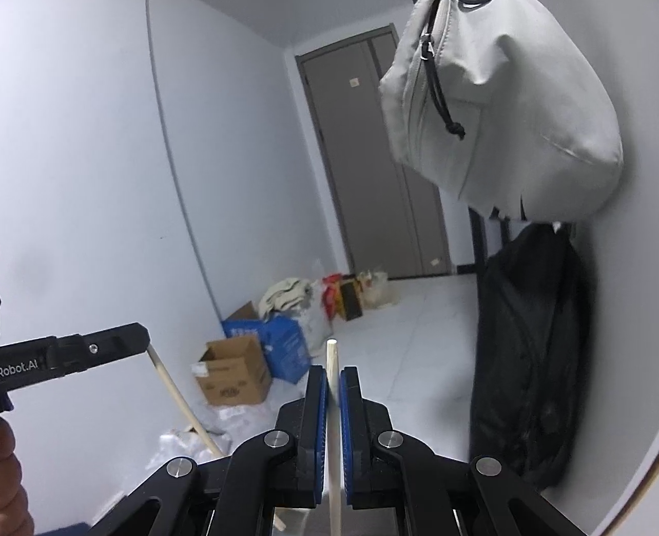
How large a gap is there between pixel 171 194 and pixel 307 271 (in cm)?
117.5

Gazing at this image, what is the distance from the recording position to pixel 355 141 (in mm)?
2324

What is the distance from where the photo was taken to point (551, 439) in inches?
11.39

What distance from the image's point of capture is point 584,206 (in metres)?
0.217

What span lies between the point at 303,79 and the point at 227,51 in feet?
2.651

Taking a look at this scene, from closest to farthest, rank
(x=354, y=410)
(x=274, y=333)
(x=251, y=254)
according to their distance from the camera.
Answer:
(x=354, y=410) < (x=274, y=333) < (x=251, y=254)

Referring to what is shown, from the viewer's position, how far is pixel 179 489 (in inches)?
2.21

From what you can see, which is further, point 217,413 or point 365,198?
point 365,198

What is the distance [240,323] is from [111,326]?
0.593 m

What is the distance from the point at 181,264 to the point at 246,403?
638mm

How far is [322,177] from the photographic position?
2.481m

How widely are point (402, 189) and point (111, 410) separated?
225.2 cm

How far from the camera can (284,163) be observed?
6.864 feet

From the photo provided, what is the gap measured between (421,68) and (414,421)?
110.9 centimetres

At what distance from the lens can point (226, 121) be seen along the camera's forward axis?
1586 mm

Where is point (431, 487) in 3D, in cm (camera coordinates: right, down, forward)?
(2.5, 5.3, 6.0)

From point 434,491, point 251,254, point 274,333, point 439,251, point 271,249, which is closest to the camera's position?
point 434,491

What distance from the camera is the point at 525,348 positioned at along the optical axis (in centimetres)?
28.6

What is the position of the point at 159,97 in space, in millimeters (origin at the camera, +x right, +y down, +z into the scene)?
(-781, -803, 1158)

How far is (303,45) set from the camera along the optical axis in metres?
2.179

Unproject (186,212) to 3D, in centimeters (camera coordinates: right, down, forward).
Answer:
(-63.6, -25.7, 130.1)

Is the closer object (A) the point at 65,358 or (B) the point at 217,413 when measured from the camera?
(A) the point at 65,358

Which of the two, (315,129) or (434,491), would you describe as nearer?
(434,491)
